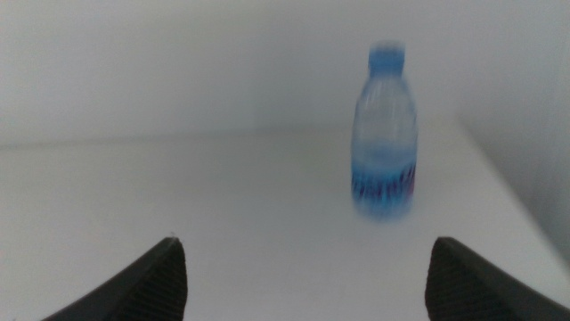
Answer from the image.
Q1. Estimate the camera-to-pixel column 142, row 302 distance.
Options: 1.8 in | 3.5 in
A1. 3.5 in

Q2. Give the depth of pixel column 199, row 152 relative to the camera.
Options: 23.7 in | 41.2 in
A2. 23.7 in

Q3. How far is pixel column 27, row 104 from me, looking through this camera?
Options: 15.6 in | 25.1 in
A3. 25.1 in

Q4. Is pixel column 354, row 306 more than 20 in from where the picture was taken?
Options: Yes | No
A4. No

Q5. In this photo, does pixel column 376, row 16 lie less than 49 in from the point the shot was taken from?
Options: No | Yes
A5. Yes

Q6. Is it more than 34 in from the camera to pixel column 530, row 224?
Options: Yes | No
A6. No

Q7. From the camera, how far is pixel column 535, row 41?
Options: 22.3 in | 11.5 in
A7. 22.3 in

